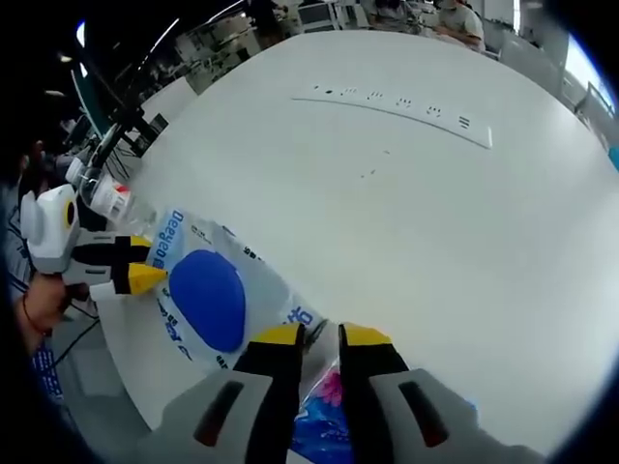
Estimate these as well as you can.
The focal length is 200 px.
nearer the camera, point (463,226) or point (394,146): point (463,226)
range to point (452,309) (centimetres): 12.0
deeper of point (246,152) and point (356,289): point (246,152)
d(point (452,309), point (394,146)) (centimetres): 16.3
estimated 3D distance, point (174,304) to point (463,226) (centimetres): 28.6
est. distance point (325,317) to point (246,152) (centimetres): 21.8
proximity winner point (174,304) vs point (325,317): point (325,317)
